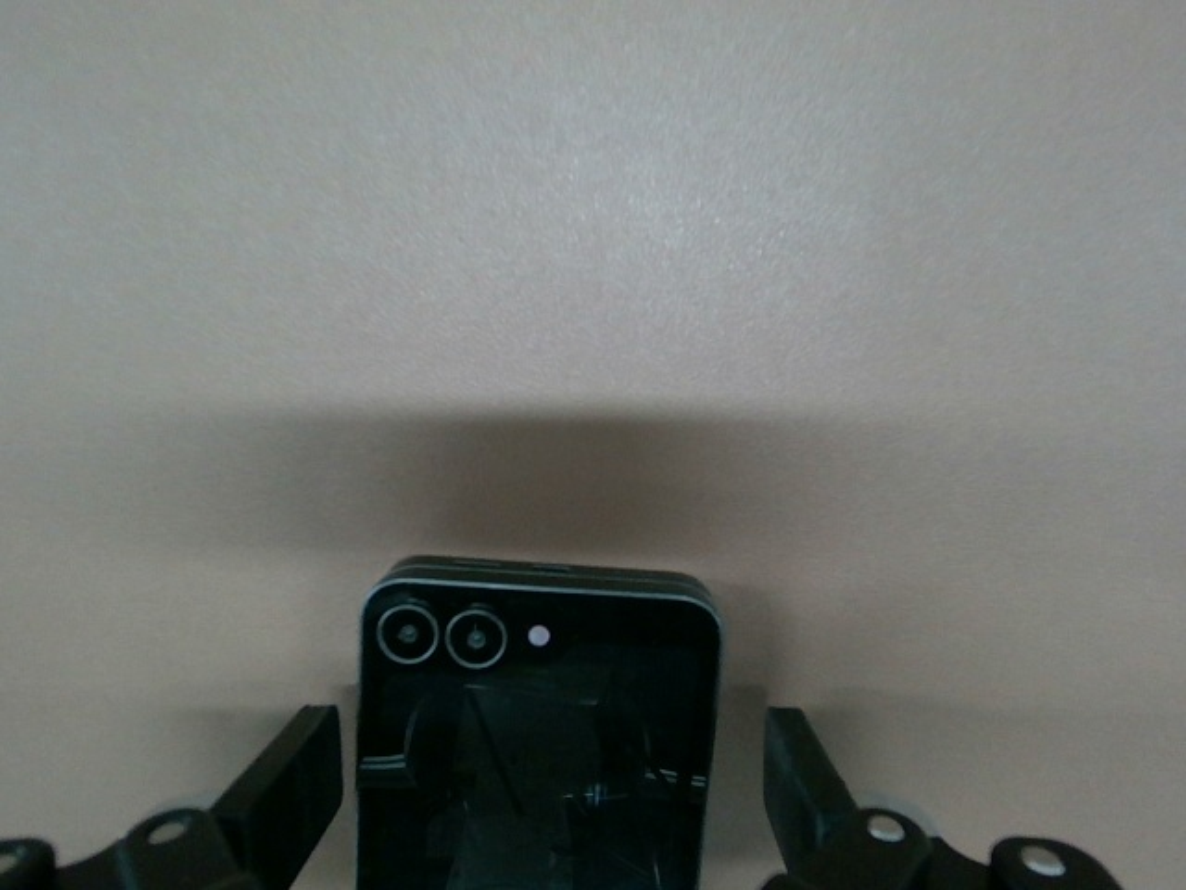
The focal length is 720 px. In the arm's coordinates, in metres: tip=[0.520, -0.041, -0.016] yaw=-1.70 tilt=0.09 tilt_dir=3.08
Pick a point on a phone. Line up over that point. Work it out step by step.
Phone: at (538, 696)
Going straight down, the gripper lands at: (553, 724)
Offset right in the image ≈ -0.001 m
Offset up in the image ≈ 0.023 m
Image right, in the arm's axes = (cos(yaw), sin(yaw)) = (cos(-1.70), sin(-1.70)) = (-0.129, -0.992)
Image up, in the arm's axes = (-sin(yaw), cos(yaw)) = (0.992, -0.129)
Move = offset right × image right + offset up × image up = -0.001 × (-0.129, -0.992) + 0.023 × (0.992, -0.129) = (0.023, -0.002) m
Goal = tip + move = (0.520, -0.041) + (0.023, -0.002) = (0.543, -0.043) m
Distance to move = √(0.023² + (-0.002)²) = 0.023 m
Lined up before the move (within 0.02 m)? 0.023 ≥ 0.02, so no
